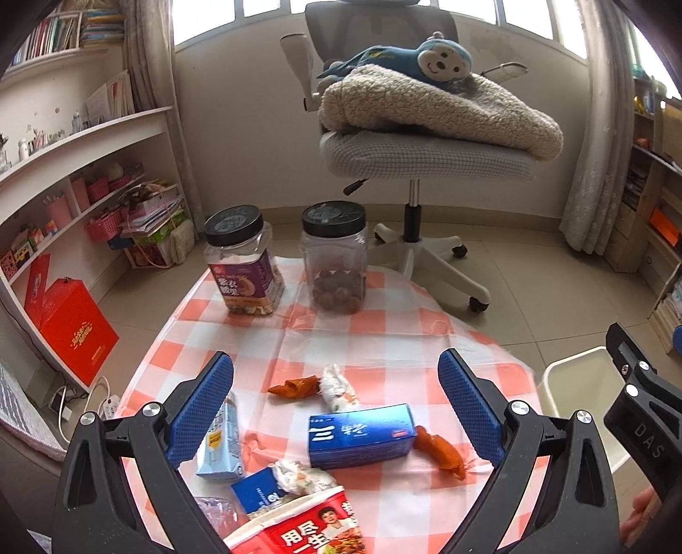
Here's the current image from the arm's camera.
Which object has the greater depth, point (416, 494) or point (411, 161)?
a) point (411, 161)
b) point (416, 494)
a
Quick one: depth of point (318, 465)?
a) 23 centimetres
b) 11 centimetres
a
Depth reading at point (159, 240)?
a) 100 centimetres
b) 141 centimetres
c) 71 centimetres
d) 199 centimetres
a
